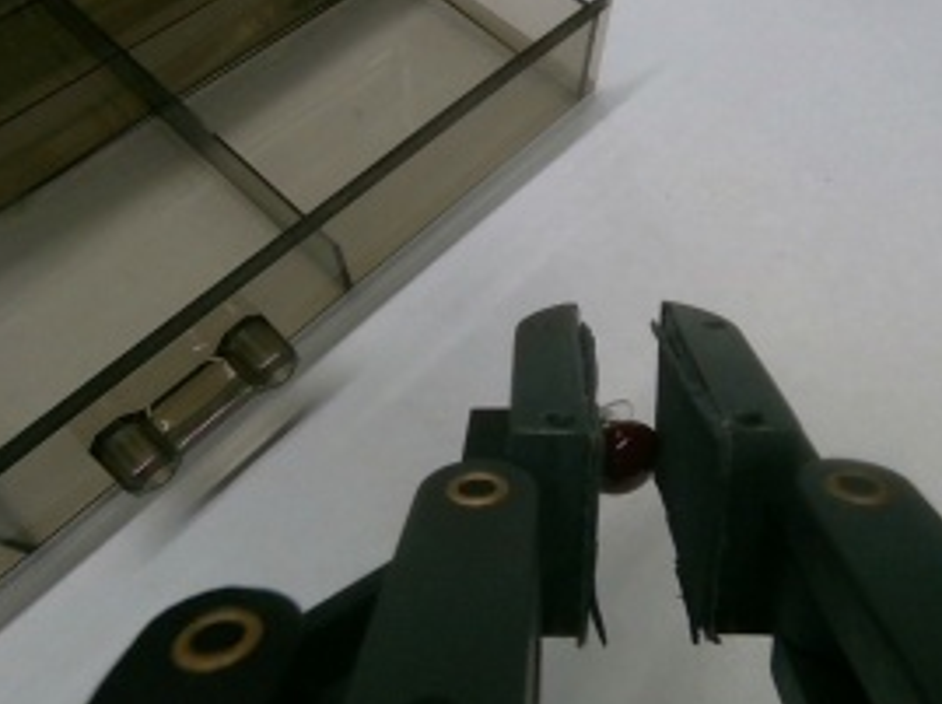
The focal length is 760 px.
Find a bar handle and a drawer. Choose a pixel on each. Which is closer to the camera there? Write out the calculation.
Bar handle: at (190, 401), depth ≈ 12.7 cm
Drawer: at (61, 236), depth ≈ 15.8 cm
Comparison: 12.7 < 15.8
Closer to the camera: bar handle
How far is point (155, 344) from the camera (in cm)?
11.7
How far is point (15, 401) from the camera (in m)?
0.143
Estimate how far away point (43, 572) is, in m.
0.130
